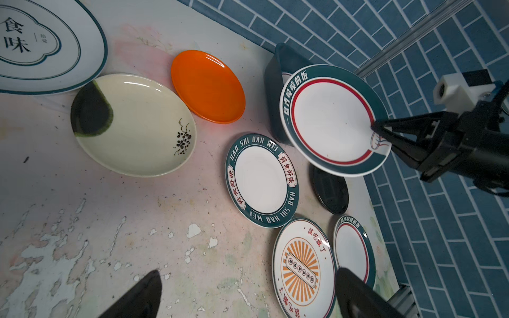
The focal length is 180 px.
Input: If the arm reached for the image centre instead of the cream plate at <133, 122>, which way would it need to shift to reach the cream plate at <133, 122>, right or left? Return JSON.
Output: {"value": "left"}
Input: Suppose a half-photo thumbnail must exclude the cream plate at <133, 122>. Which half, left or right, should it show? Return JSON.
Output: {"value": "right"}
